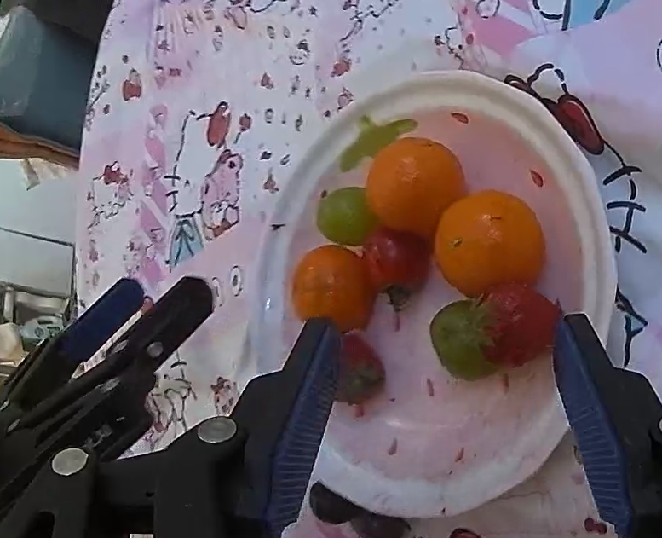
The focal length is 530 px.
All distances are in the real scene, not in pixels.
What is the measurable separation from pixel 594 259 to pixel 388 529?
0.154m

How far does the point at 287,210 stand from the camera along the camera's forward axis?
0.969 feet

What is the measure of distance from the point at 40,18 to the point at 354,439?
24.57 inches

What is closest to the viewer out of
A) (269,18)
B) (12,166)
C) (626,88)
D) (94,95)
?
(626,88)

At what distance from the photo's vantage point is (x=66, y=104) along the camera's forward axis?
550 mm

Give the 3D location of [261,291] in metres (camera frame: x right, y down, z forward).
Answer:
(-0.039, 0.013, 0.297)

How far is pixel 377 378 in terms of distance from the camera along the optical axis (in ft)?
0.801

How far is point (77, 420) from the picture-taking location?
0.501ft

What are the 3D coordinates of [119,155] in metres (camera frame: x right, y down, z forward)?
(-0.208, -0.100, 0.472)

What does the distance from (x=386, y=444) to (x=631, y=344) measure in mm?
126

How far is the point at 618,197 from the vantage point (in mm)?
171

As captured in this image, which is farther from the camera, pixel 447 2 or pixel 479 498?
pixel 447 2

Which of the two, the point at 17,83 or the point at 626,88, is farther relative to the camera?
the point at 17,83

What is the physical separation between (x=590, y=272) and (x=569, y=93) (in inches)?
2.63

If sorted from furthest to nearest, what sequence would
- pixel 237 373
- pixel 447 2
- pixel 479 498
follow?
1. pixel 237 373
2. pixel 447 2
3. pixel 479 498

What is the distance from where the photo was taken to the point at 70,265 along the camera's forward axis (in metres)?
2.457

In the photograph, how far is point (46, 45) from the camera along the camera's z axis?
21.41 inches

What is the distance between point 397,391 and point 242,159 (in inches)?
7.37

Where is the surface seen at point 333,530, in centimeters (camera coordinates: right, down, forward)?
(-0.5, 14.2, 26.1)

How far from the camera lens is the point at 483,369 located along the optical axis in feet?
0.651

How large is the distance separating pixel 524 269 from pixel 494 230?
1.9 centimetres

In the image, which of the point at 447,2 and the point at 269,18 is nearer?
the point at 447,2

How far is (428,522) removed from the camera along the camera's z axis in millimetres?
219
